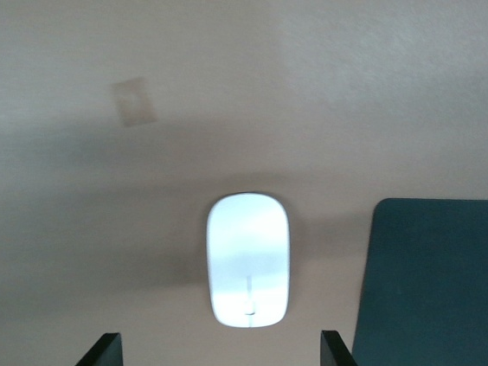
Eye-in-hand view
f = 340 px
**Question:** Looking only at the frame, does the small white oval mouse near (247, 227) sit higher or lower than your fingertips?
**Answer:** Higher

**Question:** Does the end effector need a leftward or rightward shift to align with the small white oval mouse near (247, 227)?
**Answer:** Right

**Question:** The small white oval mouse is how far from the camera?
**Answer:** About 10 in

